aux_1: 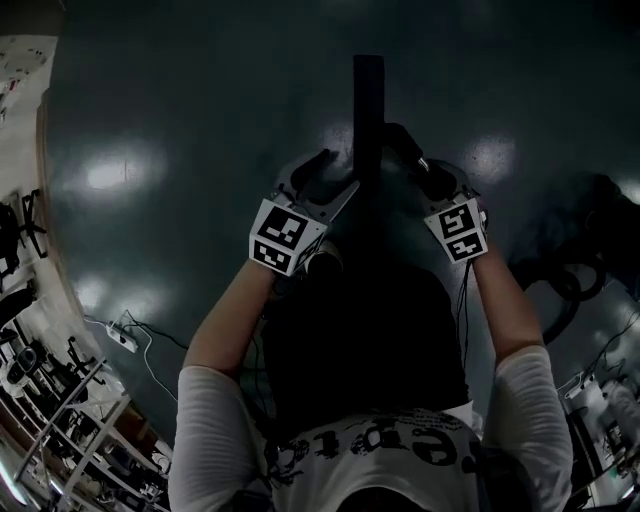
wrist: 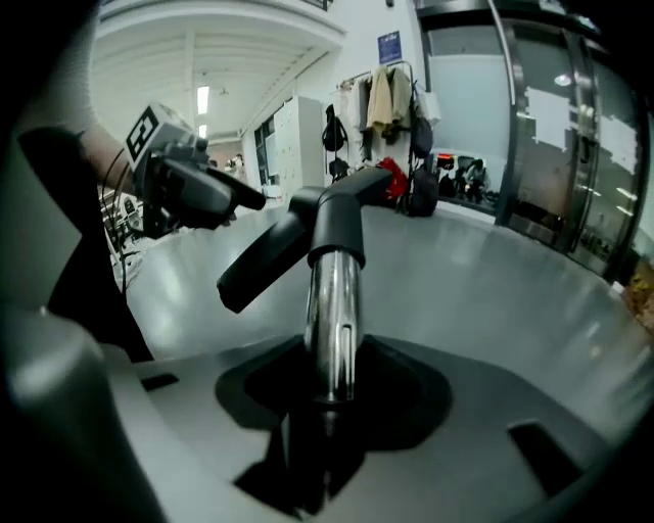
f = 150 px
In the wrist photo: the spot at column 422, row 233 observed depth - 92 cm.
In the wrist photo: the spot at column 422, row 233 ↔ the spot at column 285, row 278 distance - 88 cm.
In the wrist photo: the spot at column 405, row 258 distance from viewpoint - 66 cm.
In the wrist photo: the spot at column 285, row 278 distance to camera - 56 cm.
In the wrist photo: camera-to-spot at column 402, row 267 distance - 61 cm.
